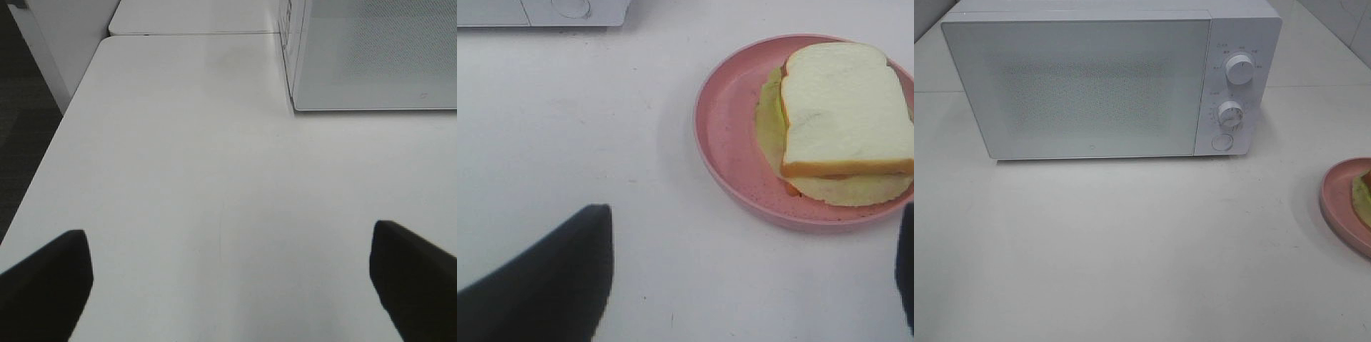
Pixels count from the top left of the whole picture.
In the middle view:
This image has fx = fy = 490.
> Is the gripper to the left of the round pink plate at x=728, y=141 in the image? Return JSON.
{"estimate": false}
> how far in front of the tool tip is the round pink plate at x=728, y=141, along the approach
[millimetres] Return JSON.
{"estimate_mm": 301}
